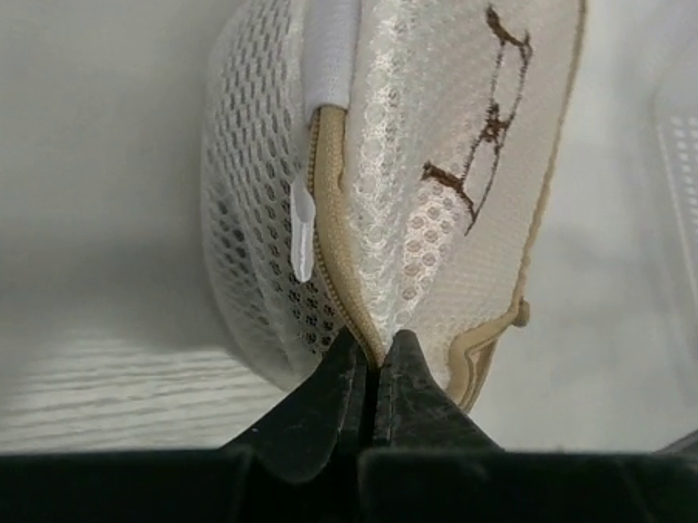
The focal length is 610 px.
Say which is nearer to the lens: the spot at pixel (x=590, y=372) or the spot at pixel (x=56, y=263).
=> the spot at pixel (x=56, y=263)
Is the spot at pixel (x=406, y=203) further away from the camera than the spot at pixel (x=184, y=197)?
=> nope
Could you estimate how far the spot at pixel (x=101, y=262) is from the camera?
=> 18.3cm
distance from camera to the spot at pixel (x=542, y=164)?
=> 19.1cm
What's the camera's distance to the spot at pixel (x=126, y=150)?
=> 18.6cm
